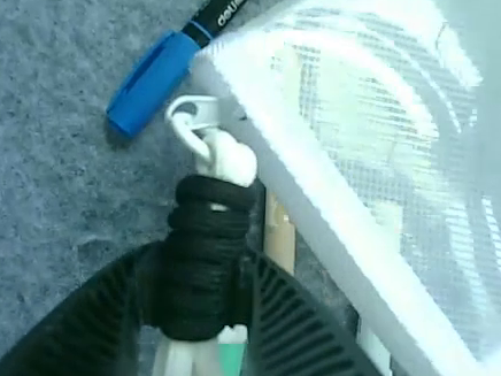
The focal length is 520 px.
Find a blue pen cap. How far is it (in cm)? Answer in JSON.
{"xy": [157, 74], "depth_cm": 17.7}
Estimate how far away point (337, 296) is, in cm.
18.9
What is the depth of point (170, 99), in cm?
18.7
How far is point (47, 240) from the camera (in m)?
0.187
